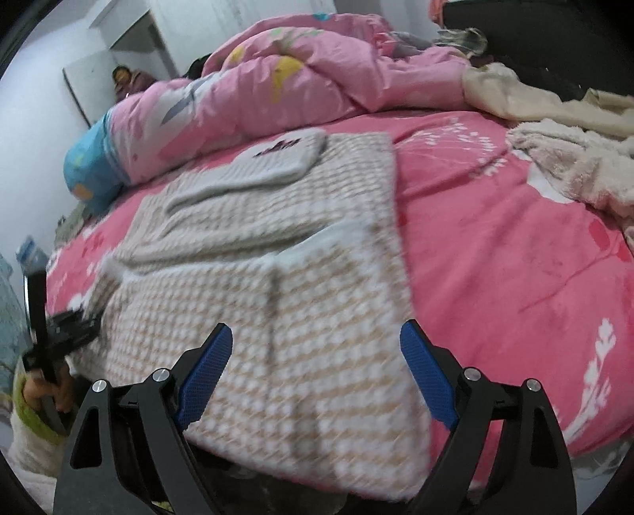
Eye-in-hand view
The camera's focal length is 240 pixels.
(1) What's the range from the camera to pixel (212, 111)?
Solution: 44.8 centimetres
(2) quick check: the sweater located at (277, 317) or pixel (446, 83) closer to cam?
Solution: the sweater located at (277, 317)
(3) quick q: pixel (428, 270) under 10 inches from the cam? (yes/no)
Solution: yes
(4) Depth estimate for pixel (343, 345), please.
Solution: 15.8 centimetres
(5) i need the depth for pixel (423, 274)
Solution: 18.2 centimetres
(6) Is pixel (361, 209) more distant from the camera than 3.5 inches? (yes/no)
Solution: yes
